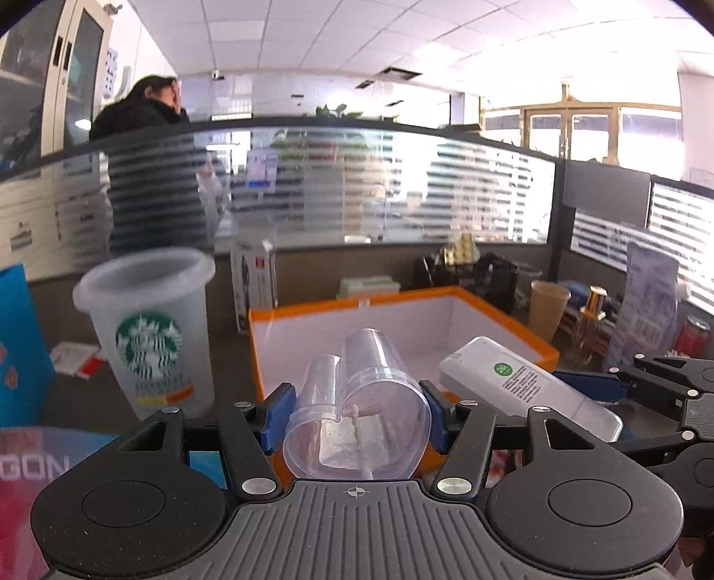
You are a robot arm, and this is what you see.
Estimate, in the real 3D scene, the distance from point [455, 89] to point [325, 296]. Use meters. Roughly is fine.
5.60 m
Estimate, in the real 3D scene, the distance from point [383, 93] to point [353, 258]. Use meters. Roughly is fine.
5.19 m
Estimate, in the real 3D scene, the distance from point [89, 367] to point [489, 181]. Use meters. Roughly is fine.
0.80 m
